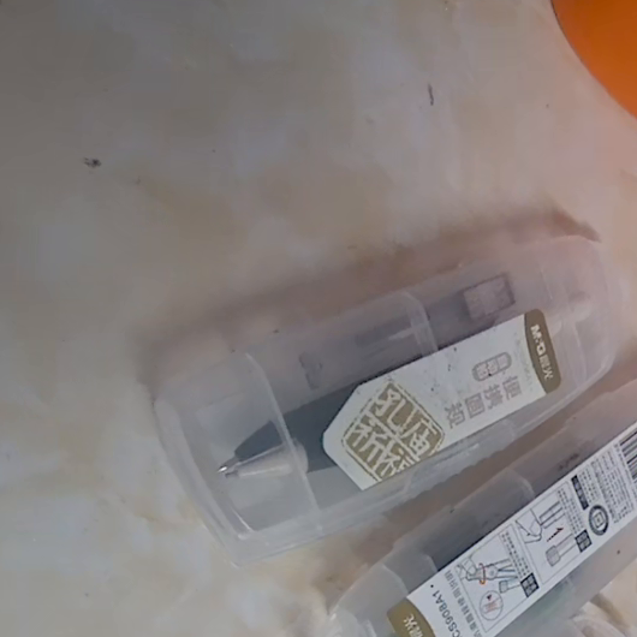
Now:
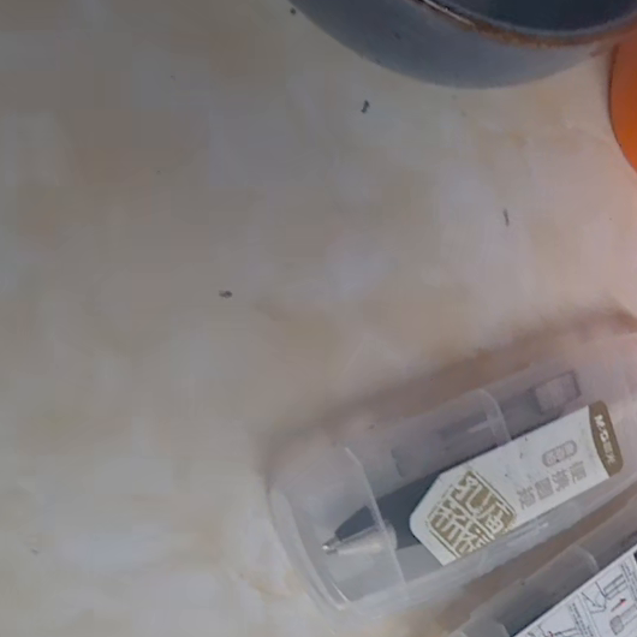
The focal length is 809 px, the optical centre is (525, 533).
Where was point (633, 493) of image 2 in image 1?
[571, 413]
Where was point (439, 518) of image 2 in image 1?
[356, 437]
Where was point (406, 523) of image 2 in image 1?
[319, 442]
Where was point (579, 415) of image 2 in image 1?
[514, 324]
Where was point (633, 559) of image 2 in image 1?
[571, 485]
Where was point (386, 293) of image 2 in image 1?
[291, 175]
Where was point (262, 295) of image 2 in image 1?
[139, 167]
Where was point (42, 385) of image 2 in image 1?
out of view
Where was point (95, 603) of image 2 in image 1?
out of view
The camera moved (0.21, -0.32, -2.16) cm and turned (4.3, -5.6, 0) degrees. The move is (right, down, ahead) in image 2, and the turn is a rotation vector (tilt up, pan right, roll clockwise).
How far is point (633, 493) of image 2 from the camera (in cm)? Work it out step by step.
In image 1: (571, 413)
Lens distortion: small, but non-square pixels can throw off triangulation
Estimated depth: about 27.0 cm
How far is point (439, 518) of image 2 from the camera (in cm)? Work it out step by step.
In image 1: (356, 437)
Lens distortion: small, but non-square pixels can throw off triangulation
Estimated depth: about 21.9 cm
